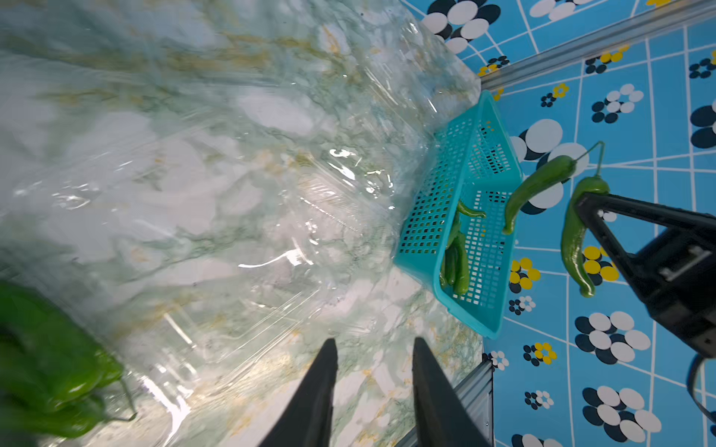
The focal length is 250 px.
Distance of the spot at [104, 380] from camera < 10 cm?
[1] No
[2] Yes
1
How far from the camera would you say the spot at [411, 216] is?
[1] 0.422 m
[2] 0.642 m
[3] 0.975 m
1
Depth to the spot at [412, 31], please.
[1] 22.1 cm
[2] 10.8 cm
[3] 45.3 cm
3
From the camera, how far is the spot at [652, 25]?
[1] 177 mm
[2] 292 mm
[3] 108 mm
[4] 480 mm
4
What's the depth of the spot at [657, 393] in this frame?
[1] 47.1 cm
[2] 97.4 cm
1
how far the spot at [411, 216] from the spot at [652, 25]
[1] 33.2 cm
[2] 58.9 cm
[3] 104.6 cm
2
